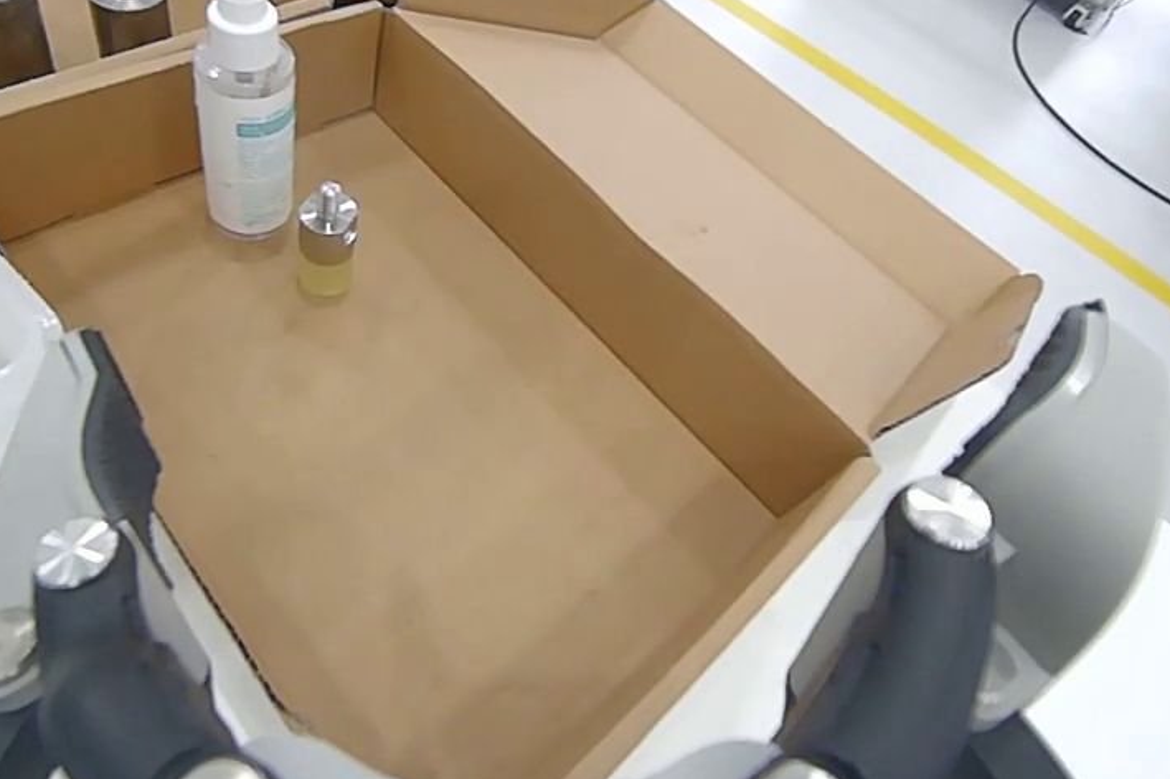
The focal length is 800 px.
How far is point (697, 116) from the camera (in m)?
0.55
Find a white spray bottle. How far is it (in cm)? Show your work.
Position in the image: (240, 66)
Edges: (197, 92), (294, 92)
Size in pixels = 294 - 197 = 97 px
True size ≈ 3.9 cm
Distance = focal length × true size / size in pixels = 800 × 3.9 / 97 = 32.2 cm
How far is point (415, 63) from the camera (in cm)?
42.3
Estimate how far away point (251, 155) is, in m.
0.35
